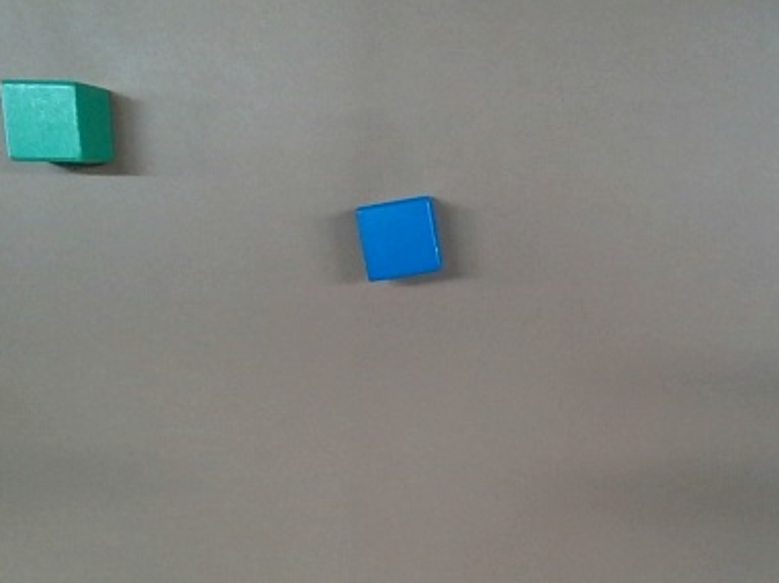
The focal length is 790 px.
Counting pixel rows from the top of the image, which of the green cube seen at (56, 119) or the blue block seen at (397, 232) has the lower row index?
The green cube.
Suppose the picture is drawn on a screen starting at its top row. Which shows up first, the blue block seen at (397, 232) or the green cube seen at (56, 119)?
The green cube.
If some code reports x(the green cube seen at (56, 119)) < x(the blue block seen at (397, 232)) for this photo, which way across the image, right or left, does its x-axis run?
Right.
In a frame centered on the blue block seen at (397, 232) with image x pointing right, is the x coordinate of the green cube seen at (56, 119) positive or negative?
Negative.
